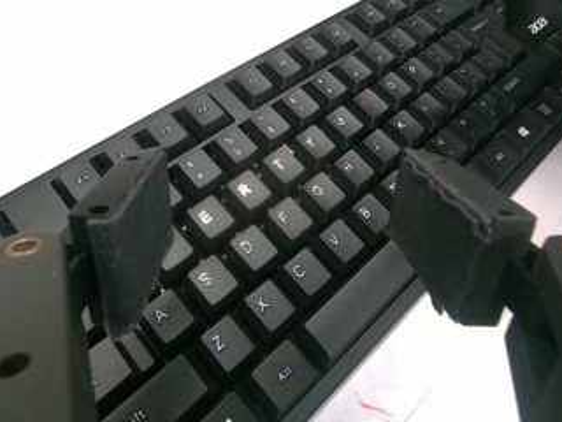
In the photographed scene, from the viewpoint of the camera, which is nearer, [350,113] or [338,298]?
[338,298]

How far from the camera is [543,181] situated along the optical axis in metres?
0.206

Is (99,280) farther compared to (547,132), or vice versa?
(547,132)

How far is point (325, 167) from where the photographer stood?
0.169m

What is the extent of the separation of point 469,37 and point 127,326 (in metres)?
0.232

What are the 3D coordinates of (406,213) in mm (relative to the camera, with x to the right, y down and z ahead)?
(33, 1, 103)

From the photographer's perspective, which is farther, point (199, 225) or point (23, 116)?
point (23, 116)

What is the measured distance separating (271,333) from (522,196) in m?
0.151

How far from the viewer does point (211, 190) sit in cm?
15.0

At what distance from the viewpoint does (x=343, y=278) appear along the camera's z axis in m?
0.147

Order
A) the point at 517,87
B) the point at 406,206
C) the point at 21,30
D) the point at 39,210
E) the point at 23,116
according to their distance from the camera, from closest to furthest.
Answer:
the point at 406,206
the point at 39,210
the point at 23,116
the point at 21,30
the point at 517,87

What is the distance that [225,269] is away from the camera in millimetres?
134

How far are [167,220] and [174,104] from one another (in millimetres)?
76

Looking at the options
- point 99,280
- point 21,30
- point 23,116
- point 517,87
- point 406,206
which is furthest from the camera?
point 517,87

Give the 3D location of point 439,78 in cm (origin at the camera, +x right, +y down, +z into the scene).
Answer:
(8.4, -7.1, 20.7)

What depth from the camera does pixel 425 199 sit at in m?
0.094

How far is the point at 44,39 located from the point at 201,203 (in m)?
0.132

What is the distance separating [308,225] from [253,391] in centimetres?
6.2

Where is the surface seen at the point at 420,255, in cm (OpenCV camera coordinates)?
(3.5, 1.1, 9.7)

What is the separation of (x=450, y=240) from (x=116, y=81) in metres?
0.169

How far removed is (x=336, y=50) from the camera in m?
0.196

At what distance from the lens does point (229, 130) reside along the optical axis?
0.160 meters

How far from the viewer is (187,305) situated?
128 millimetres
